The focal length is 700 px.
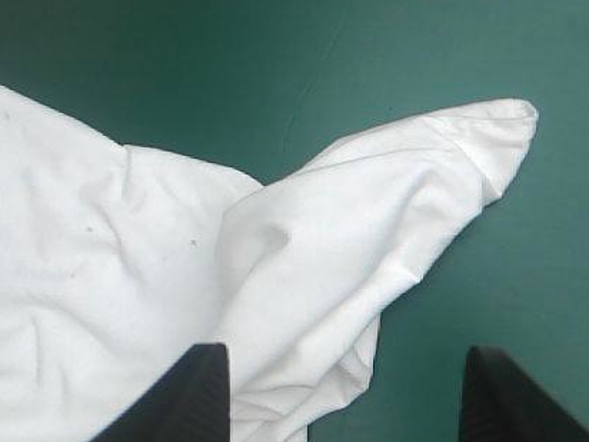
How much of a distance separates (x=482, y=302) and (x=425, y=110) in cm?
9.7

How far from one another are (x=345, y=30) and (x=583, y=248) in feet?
0.519

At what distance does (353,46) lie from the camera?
355mm

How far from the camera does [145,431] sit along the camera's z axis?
9.0 cm

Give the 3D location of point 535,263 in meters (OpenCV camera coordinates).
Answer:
(0.114, 0.020, 0.329)

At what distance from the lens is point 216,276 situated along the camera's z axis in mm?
351

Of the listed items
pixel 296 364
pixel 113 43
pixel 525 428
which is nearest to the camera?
pixel 525 428

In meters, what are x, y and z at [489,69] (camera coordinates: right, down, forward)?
(0.096, -0.074, 0.341)

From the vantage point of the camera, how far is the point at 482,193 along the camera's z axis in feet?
1.092

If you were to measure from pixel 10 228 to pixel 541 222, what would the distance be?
26.9 cm

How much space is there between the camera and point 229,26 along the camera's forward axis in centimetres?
36.8

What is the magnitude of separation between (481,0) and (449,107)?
57mm

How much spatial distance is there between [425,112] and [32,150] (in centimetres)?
20.7

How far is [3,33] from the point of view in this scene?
1.286ft

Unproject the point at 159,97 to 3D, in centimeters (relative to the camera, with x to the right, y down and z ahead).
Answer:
(-7.0, -6.4, 37.2)

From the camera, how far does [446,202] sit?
0.333m

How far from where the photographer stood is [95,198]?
374 mm

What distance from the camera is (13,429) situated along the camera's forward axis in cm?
36.8

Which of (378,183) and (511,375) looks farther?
(378,183)

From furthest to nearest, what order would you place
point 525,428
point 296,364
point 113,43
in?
point 113,43 → point 296,364 → point 525,428

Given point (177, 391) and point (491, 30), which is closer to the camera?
point (177, 391)

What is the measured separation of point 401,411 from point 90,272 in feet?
0.559

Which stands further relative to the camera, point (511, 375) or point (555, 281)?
point (555, 281)
